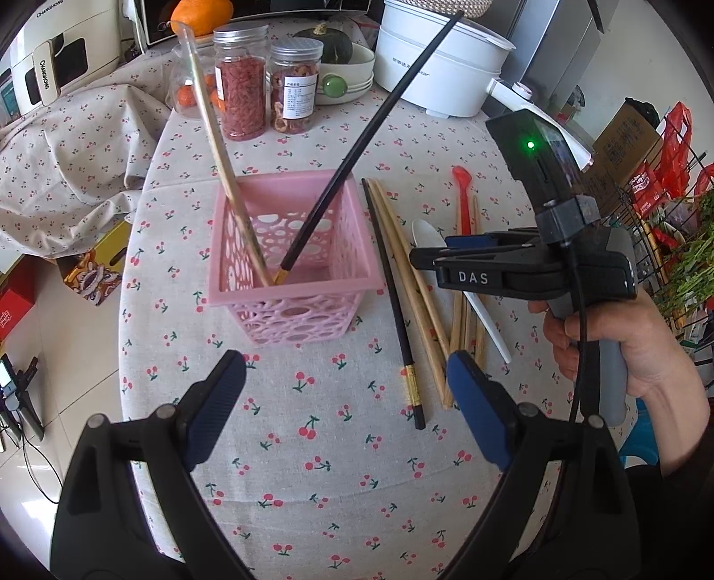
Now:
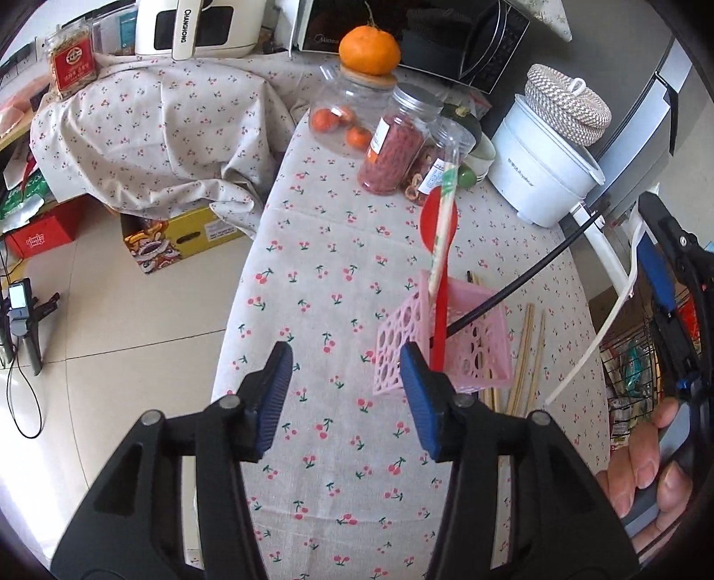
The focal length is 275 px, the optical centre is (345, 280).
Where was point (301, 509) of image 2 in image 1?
[216, 493]
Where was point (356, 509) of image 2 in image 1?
[275, 488]
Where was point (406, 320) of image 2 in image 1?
[235, 244]
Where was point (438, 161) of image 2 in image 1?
[287, 79]
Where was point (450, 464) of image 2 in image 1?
[387, 415]
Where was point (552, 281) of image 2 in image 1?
[488, 169]
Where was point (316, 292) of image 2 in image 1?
[184, 255]
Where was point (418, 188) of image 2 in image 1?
[283, 115]
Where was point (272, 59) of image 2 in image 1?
[132, 63]
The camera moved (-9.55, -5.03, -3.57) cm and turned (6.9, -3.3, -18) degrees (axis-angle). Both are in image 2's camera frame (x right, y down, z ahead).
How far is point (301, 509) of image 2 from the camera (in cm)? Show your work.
In image 1: (216, 493)
Lens distortion: too large to triangulate
Depth by eye ≈ 16.2 cm
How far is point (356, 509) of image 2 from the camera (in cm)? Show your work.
In image 1: (275, 488)
Lens distortion: too large to triangulate
Depth by eye ≈ 17.0 cm
